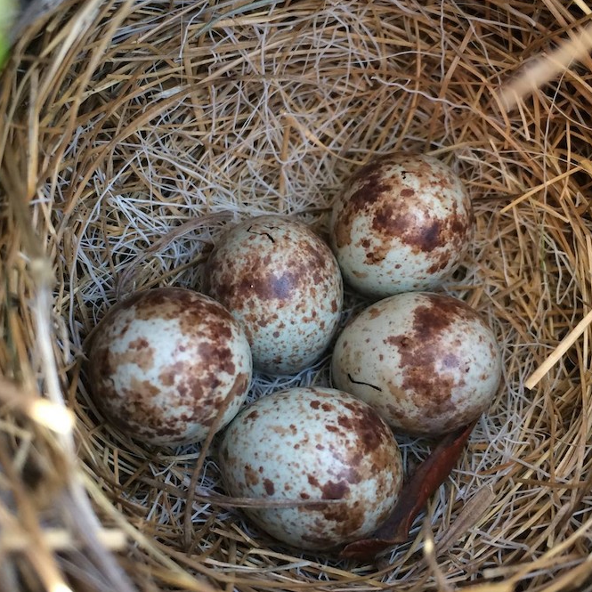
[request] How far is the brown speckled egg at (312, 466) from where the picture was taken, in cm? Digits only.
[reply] 12
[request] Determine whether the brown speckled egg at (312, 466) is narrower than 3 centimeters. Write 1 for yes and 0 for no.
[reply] 1
